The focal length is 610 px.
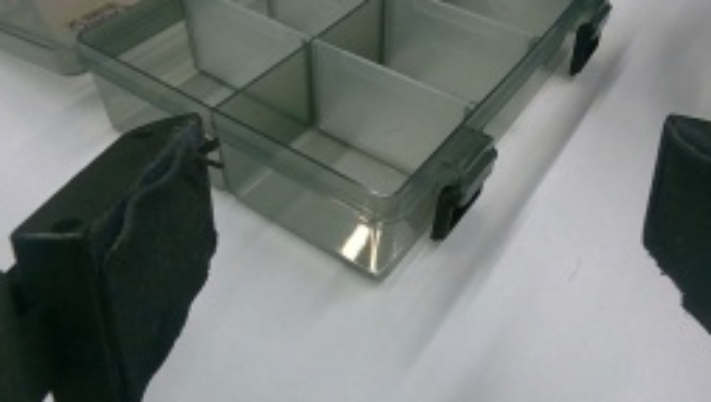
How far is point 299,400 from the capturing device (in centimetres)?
16.9

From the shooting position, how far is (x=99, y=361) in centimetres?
7.6

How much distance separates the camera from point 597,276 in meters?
0.198

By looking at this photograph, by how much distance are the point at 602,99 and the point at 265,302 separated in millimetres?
172

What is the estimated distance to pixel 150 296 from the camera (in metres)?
0.084

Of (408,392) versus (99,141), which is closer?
(408,392)

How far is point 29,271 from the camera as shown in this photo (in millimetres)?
73

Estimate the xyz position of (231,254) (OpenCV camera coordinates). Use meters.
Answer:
(-0.040, 0.017, 0.202)

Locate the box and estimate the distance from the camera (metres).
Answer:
(411, 206), 0.169 metres

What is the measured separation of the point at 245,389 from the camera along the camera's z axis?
0.171 meters

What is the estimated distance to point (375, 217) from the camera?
164 mm

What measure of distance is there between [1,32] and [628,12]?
0.989 feet

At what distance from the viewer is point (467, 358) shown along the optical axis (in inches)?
7.00

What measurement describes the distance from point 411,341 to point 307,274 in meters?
0.040

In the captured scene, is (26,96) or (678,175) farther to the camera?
(26,96)

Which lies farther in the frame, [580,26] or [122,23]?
[580,26]

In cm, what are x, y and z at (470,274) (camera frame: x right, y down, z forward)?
(3.8, 2.4, 19.8)

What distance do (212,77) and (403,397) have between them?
0.158 meters
